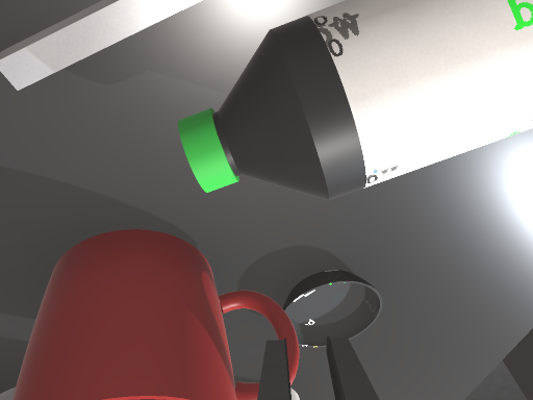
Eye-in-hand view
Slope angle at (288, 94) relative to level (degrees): 56°
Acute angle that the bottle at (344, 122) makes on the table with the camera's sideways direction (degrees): 17°
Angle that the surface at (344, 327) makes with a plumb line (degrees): 27°
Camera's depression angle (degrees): 49°
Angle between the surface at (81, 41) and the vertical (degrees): 90°
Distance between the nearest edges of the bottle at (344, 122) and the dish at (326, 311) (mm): 94 millimeters
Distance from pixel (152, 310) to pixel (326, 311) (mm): 146 millimeters
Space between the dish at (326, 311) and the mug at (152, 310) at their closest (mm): 24 millimeters
